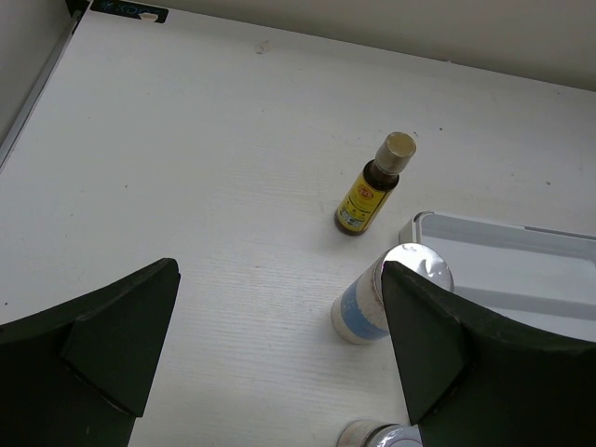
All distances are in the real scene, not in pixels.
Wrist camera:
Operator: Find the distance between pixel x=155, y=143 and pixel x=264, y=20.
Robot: 29.7 cm.
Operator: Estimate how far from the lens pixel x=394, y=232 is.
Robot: 45.2 cm.
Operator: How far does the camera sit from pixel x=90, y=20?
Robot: 53.5 cm.
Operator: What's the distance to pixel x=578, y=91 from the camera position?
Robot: 62.6 cm.
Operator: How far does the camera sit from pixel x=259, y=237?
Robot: 42.3 cm.
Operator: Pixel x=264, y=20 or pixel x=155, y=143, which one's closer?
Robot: Pixel x=155, y=143.
